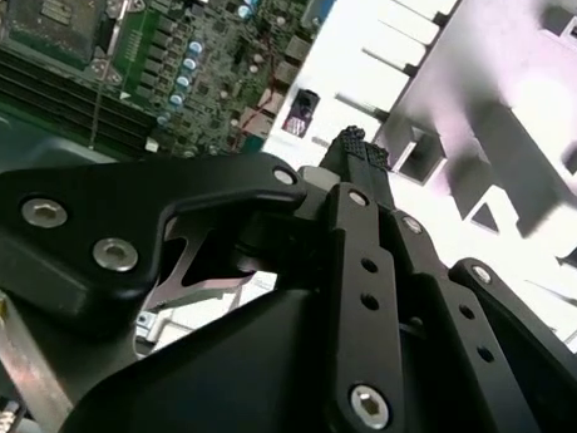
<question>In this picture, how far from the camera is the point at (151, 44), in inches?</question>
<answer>The camera is 13.1 in from the point at (151, 44).</answer>
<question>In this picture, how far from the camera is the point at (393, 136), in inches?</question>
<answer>The camera is 14.6 in from the point at (393, 136).</answer>
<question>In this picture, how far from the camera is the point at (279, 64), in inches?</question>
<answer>The camera is 12.7 in from the point at (279, 64).</answer>
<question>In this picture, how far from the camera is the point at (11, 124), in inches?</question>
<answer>The camera is 14.5 in from the point at (11, 124).</answer>
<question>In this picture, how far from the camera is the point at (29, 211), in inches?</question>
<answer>The camera is 3.0 in from the point at (29, 211).</answer>
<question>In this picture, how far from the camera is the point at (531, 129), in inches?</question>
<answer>The camera is 14.3 in from the point at (531, 129).</answer>
